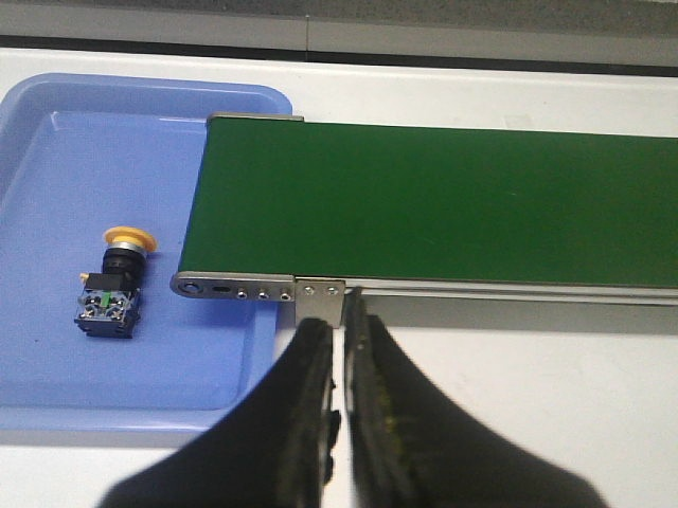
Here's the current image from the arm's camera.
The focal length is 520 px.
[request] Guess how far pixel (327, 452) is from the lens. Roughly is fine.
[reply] 11 cm.
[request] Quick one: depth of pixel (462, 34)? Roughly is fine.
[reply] 56 cm.
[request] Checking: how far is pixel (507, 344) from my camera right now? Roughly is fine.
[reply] 39 cm.
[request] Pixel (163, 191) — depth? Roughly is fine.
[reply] 46 cm.
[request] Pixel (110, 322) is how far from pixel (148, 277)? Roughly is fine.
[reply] 6 cm.
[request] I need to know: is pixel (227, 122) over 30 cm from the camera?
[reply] Yes.
